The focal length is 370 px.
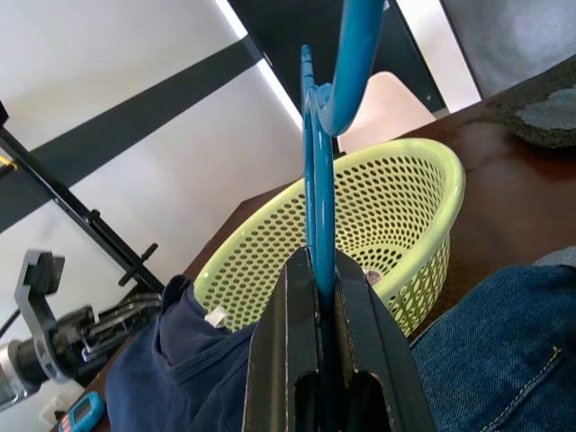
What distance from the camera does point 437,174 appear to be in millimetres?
319

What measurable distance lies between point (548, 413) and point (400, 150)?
0.270 metres

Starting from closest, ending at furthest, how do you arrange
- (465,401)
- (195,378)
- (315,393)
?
(315,393) < (465,401) < (195,378)

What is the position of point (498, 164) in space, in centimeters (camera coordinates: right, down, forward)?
(23.5, -5.3, 41.2)

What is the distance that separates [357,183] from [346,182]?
0.014 metres

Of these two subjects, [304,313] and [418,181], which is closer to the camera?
[304,313]

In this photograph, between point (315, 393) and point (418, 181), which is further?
point (418, 181)

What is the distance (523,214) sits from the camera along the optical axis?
0.327 meters

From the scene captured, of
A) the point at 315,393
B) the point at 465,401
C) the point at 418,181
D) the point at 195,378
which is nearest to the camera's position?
the point at 315,393

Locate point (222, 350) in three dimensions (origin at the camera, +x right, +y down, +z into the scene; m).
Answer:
(-0.045, 0.096, 0.253)

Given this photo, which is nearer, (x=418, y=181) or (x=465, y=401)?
(x=465, y=401)

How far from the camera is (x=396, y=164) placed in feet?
1.291

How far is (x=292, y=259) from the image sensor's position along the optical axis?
93 mm

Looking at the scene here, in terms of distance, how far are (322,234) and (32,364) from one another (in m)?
0.414

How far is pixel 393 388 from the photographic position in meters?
0.062

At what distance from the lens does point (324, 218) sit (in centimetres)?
8.1

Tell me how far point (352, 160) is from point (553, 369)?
0.299m

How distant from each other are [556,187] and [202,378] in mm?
339

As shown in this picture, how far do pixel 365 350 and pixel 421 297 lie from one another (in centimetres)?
21.4

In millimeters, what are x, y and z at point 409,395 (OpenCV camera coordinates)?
(21, 31, 62)

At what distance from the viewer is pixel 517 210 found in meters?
0.337

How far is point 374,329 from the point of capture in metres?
0.071

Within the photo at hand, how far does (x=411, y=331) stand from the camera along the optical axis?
27.4 cm
